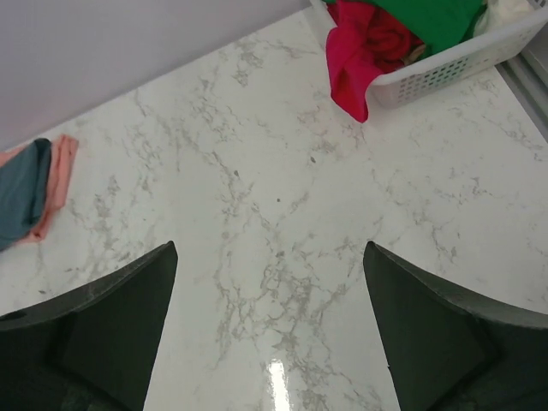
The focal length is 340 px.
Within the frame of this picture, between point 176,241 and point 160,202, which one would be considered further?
point 160,202

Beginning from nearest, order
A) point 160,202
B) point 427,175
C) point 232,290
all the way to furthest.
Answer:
point 427,175
point 232,290
point 160,202

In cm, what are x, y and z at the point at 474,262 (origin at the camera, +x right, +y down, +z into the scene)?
(22.9, 6.4, 37.6)

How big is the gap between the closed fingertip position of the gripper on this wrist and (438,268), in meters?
0.312

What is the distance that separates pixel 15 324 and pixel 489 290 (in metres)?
0.416

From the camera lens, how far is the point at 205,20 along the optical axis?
2.135 ft

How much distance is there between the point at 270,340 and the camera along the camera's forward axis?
42.5cm

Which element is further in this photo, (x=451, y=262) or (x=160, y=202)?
(x=160, y=202)

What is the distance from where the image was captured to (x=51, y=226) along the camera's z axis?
66.9 centimetres

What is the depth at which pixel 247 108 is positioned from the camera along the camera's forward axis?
1.965 feet

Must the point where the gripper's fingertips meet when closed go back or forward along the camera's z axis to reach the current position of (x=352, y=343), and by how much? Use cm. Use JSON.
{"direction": "forward", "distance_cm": 24.0}

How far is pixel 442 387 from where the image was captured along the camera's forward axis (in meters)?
0.082

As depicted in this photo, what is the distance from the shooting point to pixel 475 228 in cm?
38.9

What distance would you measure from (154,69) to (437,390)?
789 mm

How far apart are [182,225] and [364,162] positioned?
0.301 meters

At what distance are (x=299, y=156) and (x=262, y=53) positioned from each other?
0.258 m

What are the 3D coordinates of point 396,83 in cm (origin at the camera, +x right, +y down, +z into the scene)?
(14.9, -14.8, 40.1)

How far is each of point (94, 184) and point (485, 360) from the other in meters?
0.731

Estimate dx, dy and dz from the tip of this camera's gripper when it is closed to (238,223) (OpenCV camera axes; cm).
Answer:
(-5.0, 0.5, 36.2)

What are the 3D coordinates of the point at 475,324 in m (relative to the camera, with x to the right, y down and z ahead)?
(0.042, 0.024, 0.068)

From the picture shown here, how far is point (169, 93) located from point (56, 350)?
70.3cm

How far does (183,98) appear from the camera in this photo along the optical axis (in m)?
0.676

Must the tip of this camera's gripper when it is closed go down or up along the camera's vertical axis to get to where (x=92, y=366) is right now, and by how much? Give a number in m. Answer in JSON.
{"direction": "down", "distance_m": 0.019}

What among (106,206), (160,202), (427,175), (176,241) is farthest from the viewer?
(106,206)

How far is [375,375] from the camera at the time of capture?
368 millimetres

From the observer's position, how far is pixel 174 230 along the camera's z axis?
21.63 inches

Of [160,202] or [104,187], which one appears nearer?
[160,202]
